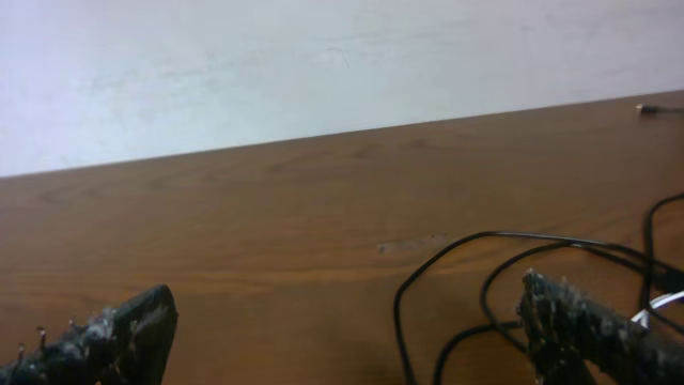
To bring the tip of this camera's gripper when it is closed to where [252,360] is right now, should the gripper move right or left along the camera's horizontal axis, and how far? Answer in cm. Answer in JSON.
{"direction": "left", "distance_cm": 6.7}

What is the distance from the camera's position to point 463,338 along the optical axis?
25.9cm

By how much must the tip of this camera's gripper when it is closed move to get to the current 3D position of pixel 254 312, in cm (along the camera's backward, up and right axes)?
(-21.4, -7.4, -7.5)

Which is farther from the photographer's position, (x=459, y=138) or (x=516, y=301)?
(x=459, y=138)

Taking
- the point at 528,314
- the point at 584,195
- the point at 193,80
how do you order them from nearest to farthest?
the point at 528,314, the point at 584,195, the point at 193,80

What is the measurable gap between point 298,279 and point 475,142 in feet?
1.13

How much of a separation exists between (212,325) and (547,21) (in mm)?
613

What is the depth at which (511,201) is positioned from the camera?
39.1cm

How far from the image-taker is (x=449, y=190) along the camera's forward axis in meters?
0.42

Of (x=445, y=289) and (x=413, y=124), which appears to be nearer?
(x=445, y=289)

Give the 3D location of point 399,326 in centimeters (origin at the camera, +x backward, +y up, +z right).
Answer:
(-27.6, -10.8, 4.8)

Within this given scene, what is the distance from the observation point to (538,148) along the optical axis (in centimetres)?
48.1

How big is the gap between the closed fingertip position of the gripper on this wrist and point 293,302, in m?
0.23

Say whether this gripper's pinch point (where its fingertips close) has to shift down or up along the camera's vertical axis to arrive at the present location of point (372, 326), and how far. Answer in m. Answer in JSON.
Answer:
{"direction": "down", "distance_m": 0.075}

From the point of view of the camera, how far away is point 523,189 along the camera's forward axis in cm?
40.5

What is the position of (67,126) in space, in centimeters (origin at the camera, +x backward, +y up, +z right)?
(-61.5, 11.5, -48.6)

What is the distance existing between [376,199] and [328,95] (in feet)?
0.78

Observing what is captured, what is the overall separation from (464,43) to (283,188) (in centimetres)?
36.1

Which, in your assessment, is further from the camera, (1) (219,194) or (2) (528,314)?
(1) (219,194)

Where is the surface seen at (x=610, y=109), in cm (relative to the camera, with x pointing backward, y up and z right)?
(-55.3, 13.1, 43.8)

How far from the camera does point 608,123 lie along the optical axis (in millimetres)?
512

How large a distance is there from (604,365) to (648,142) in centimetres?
53.7

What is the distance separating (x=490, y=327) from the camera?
26.2 cm

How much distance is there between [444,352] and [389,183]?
24.5cm

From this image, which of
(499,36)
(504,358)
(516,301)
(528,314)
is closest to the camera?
(528,314)

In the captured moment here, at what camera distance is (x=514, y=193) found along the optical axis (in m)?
0.40

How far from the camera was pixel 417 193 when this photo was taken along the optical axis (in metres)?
0.43
